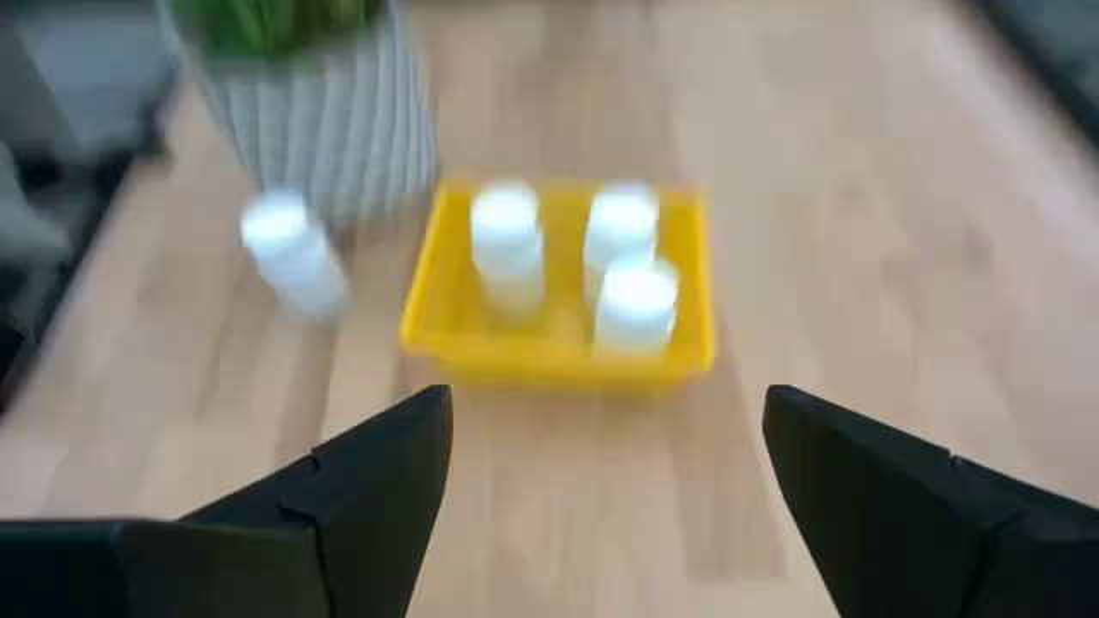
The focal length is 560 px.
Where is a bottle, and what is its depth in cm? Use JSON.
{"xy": [284, 237], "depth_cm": 28.9}
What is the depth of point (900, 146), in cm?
41.5
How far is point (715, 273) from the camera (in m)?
0.355
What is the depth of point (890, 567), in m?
0.072
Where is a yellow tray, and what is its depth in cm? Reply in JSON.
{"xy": [536, 352], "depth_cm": 26.8}
